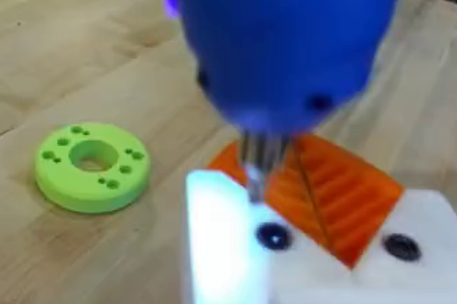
**How much is the width of the bright-green disc? Round it. Reply in plain English.**
Looks like 9 centimeters.

**Which is farther away in this picture, the bright-green disc or the dark screw located at column 273, row 236? Reply in plain English.**
The bright-green disc, I'd say.

